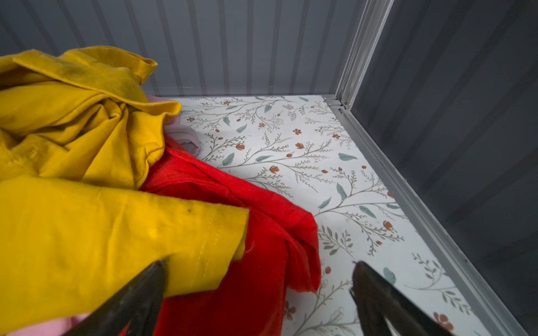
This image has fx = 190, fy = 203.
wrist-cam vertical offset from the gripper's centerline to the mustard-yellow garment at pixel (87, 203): Up 0.02m.
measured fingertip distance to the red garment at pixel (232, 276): 0.05m.
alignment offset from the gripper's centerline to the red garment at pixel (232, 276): Left 0.02m, down 0.04m.
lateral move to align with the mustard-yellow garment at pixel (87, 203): Left 0.10m.
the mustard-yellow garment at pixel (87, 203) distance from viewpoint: 0.11m.
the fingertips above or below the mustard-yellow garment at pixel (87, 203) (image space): Below.
